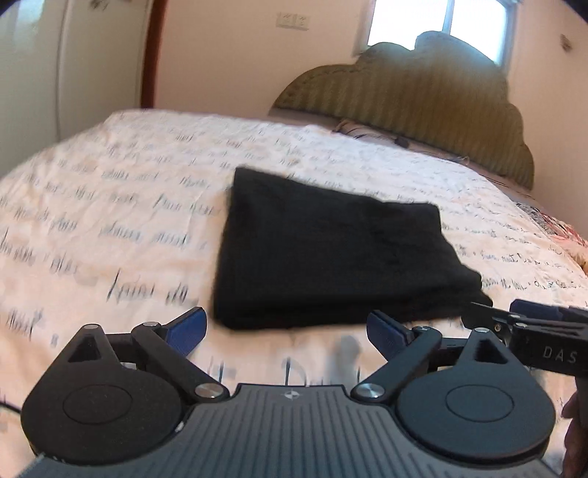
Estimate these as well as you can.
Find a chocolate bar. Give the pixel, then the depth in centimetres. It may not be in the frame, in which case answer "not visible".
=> not visible
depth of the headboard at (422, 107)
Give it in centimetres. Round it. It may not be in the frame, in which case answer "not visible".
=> 136 centimetres.
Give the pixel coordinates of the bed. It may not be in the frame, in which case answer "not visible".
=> (110, 191)
